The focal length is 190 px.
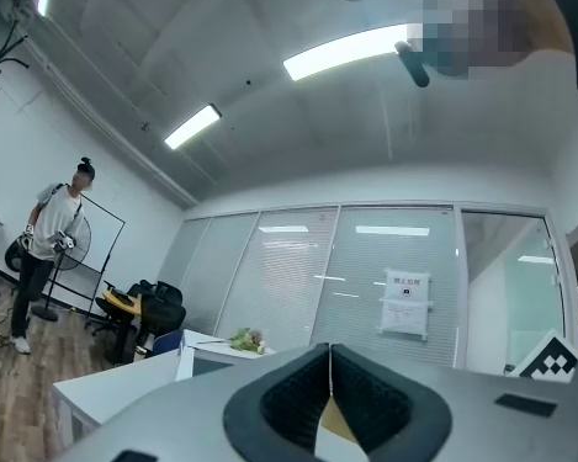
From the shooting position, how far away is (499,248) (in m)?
0.978

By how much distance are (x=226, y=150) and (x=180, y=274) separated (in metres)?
2.560

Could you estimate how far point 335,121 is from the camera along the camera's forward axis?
97.98 inches

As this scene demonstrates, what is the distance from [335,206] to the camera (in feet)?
6.757

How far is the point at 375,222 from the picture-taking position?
1.710m

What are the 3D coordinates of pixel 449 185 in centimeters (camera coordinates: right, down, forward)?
(163.4, -52.9, 148.2)

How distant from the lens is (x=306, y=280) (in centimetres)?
179.5

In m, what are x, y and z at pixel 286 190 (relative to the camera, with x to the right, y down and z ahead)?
(-0.043, -0.589, 2.707)

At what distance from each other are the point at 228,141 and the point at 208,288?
275.7cm

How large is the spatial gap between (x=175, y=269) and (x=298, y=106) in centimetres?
350.5

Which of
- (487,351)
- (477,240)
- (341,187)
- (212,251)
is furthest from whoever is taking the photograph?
(212,251)

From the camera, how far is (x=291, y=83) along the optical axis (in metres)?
2.254

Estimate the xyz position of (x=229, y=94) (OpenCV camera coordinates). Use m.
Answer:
(-1.019, -2.182, 2.696)

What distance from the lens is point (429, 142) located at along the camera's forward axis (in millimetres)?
1882

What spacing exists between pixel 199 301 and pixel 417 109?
396.7cm

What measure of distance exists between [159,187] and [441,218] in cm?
506.3

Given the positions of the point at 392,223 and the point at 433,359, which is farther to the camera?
the point at 392,223

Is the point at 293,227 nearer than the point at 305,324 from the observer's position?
No

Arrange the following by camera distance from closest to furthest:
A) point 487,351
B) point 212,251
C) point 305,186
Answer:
point 487,351 < point 305,186 < point 212,251

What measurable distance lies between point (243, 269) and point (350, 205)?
5.003 feet

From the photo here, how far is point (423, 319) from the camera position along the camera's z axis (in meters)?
1.067

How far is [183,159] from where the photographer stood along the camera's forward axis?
4.098 m

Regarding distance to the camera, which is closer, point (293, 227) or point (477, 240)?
point (477, 240)
